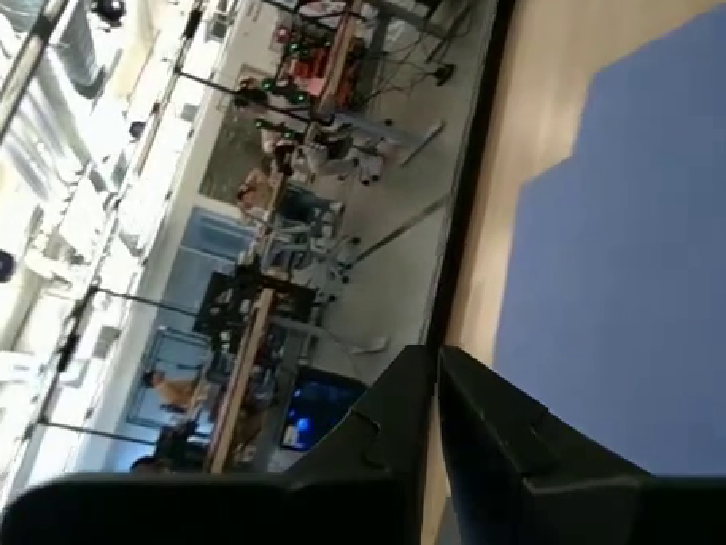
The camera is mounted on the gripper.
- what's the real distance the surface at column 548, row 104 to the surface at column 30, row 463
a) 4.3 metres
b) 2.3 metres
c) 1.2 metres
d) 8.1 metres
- a) 4.3 metres
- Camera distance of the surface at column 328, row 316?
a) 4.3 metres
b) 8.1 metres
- a) 4.3 metres
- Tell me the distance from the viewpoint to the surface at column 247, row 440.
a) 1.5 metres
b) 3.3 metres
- b) 3.3 metres
